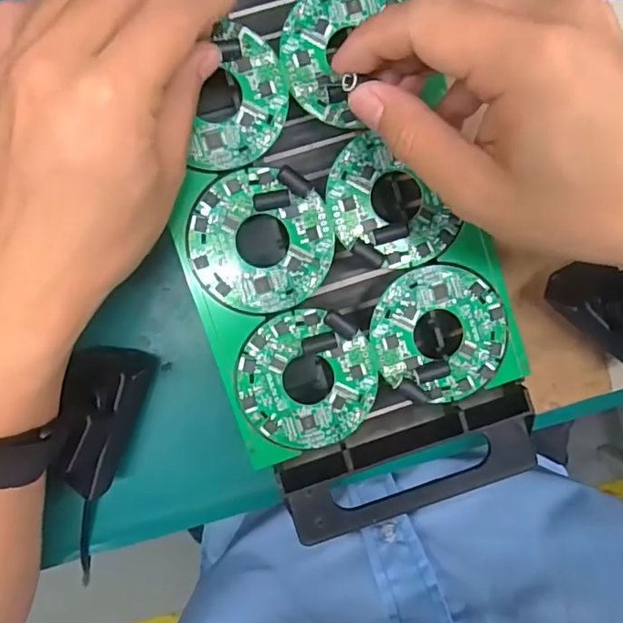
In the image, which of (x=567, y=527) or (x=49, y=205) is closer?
(x=49, y=205)

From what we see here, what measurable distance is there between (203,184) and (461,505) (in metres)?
0.256

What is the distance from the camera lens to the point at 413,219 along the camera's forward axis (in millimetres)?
265

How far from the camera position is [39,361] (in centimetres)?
20.8

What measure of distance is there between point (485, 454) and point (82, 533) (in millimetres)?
223

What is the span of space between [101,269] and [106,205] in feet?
0.086

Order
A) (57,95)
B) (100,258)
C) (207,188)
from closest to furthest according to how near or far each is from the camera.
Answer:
(57,95) < (100,258) < (207,188)

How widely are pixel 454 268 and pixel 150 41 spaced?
0.557 ft

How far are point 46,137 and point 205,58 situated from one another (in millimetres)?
80

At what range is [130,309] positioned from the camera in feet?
0.951

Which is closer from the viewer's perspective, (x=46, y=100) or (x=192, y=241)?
(x=46, y=100)

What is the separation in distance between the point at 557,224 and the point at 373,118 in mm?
80

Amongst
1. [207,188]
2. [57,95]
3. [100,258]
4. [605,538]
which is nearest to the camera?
[57,95]

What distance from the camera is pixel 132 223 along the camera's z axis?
208 mm

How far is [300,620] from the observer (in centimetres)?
31.5

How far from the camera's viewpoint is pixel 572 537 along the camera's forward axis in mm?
308

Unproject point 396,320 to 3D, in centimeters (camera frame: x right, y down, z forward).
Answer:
(4.3, 0.4, 27.0)

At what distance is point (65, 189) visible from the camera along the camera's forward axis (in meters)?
0.189

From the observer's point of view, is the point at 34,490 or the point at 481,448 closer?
the point at 34,490

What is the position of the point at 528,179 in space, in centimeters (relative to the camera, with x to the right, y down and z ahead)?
(7.2, -4.4, 17.7)

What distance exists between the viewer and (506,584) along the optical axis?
0.299 m

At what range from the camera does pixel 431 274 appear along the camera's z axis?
0.269 meters

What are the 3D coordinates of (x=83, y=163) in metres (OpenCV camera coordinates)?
(-0.079, -0.052, 0.186)
